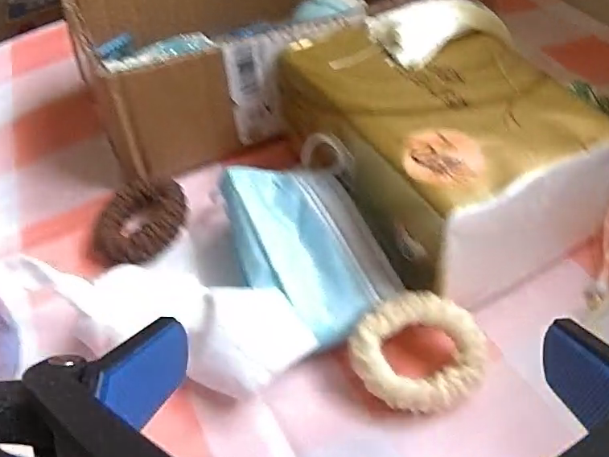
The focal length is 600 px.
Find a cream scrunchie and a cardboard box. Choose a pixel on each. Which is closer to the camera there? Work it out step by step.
Cream scrunchie: pixel (437, 393), depth ≈ 19.2 cm
Cardboard box: pixel (169, 117), depth ≈ 26.6 cm
Comparison: 19.2 < 26.6
Closer to the camera: cream scrunchie
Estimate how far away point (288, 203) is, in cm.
23.7
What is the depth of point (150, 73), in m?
0.246
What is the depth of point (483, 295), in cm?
22.8
